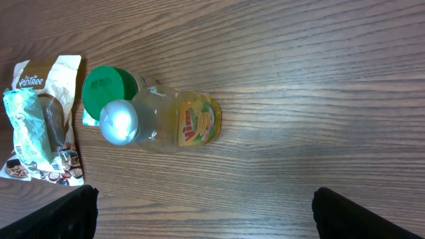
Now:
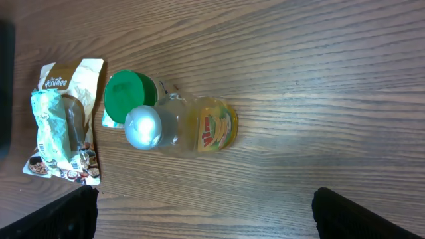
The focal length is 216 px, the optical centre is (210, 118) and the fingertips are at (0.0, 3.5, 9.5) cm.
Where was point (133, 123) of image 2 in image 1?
[107, 118]
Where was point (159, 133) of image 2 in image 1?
[135, 127]
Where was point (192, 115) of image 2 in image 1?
[171, 109]
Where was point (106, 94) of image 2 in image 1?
[84, 91]
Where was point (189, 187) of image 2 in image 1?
[175, 183]
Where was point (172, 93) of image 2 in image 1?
[150, 87]
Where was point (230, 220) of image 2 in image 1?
[216, 214]
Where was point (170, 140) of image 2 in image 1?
[149, 134]
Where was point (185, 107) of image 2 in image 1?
[163, 101]
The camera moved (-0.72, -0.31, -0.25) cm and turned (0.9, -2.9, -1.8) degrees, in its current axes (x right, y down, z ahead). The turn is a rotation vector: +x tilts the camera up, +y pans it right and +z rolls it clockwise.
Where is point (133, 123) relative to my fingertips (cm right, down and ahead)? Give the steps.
Match in image 1: (107, 118)
Lens distortion: small
Without the rotation = (107, 118) rotated by (-0.9, 2.9, 1.8) degrees = (120, 118)
Parallax in x = 120 − 133 = -13 px
Pixels from centre = 120 − 210 = -90 px
Depth = (focal length × move right − pixels from centre × move ahead) / parallax = (216 × (-0.72) − (-90) × (-0.25)) / (-13) = (-155.52 − 22.5) / (-13) = -178.02 / (-13) = 13.7 cm
Right of the camera = (x − centre x) × depth / focal length = (133 − 210) × 13.7 / 216 = -4.9 cm
Down from the camera = (y − centre y) × depth / focal length = (123 − 118) × 13.7 / 216 = 0.3 cm
Offset = (right, down, depth) − fingertips = (-4.9, 0.3, 13.7) − (0.0, 3.5, 9.5) = (-4.9, -3.2, 4.2) cm
Between the fingers? no
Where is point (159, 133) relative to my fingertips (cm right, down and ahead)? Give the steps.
Match in image 1: (135, 127)
Lens distortion: small
Without the rotation = (135, 127) rotated by (-0.9, 2.9, 1.8) degrees = (147, 128)
Parallax in x = 147 − 159 = -12 px
Pixels from centre = 147 − 210 = -63 px
Depth = (focal length × move right − pixels from centre × move ahead) / parallax = (216 × (-0.72) − (-63) × (-0.25)) / (-12) = (-155.52 − 15.75) / (-12) = -171.27 / (-12) = 14.3 cm
Right of the camera = (x − centre x) × depth / focal length = (159 − 210) × 14.3 / 216 = -3.4 cm
Down from the camera = (y − centre y) × depth / focal length = (133 − 118) × 14.3 / 216 = 1.0 cm
Offset = (right, down, depth) − fingertips = (-3.4, 1.0, 14.3) − (0.0, 3.5, 9.5) = (-3.4, -2.5, 4.8) cm
Between the fingers? no
